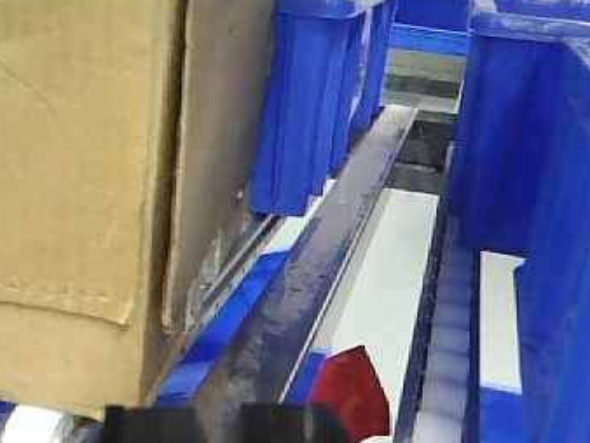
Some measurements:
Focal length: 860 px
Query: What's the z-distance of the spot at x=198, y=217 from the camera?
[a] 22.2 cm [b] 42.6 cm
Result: b
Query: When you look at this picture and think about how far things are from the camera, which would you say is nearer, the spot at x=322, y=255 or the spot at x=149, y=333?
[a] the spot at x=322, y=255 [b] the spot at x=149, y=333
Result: b
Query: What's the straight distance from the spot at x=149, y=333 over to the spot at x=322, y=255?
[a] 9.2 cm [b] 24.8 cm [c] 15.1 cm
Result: b
